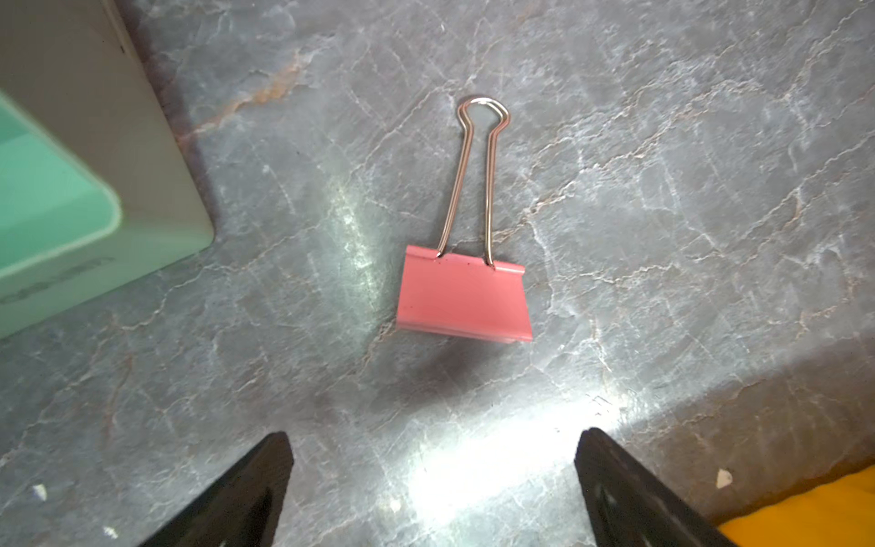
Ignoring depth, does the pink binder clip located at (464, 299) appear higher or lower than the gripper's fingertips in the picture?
higher
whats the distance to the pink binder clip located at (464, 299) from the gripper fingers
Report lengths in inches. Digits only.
1.9
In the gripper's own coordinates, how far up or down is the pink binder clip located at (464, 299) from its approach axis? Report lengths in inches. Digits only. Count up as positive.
1.0
